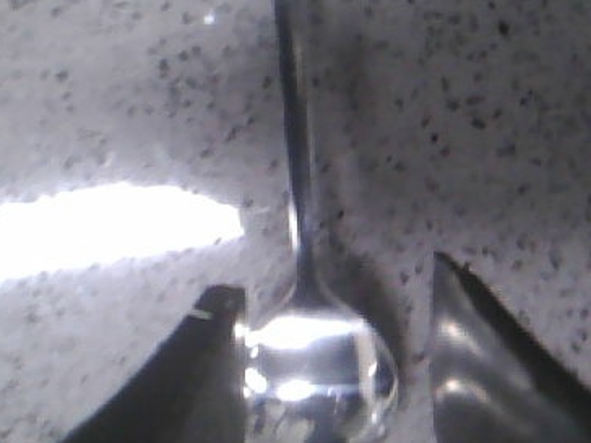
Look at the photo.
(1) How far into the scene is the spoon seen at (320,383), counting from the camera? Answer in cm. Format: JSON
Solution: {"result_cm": 18.0}
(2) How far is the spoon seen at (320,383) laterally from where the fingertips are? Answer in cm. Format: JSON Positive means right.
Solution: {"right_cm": -0.5}
